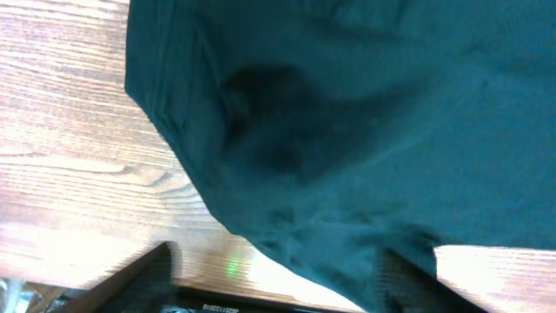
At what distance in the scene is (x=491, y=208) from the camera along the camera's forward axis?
236 mm

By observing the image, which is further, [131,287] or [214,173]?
[214,173]

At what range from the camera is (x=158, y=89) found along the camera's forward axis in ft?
0.671

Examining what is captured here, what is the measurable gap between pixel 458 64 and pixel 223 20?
0.149 m

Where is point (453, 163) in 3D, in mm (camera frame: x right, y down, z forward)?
(134, 5, 215)

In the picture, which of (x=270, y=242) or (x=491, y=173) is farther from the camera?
(x=270, y=242)

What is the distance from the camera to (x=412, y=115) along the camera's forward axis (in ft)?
0.635

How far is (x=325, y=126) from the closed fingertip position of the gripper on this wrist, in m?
0.129

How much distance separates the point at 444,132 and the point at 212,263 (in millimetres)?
286

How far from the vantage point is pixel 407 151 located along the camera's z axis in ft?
0.702

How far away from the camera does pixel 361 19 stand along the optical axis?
165 millimetres

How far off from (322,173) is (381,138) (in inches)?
2.03

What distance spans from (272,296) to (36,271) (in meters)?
0.343

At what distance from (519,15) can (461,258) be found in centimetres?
23.2

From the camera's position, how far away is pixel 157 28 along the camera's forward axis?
7.19 inches

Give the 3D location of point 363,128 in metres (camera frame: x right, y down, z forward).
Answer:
(0.060, -0.021, 0.202)

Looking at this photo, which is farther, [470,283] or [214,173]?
[470,283]

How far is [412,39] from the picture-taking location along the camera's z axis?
0.169 meters

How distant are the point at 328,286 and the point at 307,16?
278 millimetres

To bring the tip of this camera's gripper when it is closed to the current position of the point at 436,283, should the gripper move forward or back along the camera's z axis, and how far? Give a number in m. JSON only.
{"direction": "back", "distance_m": 0.028}

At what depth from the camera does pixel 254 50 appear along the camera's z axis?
0.591 feet

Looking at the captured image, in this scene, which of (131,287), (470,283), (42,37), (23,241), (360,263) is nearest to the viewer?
(131,287)

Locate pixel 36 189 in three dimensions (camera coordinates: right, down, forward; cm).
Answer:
(-25.7, 3.5, 29.6)

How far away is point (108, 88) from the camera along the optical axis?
0.215m

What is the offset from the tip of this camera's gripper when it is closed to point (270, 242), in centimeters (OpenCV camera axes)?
(-0.8, 5.2, 19.2)

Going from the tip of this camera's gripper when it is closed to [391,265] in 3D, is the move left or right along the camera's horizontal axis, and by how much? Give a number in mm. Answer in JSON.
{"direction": "right", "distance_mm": 33}

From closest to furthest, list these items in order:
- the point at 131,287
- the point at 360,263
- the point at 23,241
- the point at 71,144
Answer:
the point at 131,287 < the point at 71,144 < the point at 360,263 < the point at 23,241
